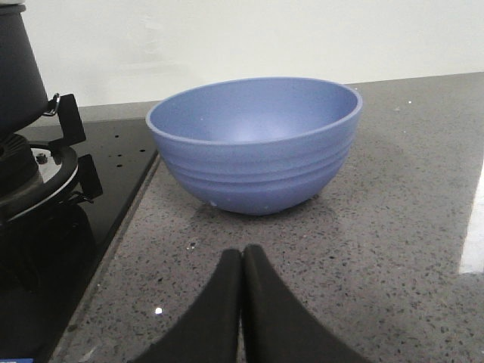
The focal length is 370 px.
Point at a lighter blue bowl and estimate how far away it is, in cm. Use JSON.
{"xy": [252, 144], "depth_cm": 19.5}
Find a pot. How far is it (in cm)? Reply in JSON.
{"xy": [15, 68], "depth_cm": 27.2}
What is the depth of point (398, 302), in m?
0.186
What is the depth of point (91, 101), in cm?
58.1
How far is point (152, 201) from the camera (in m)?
0.297
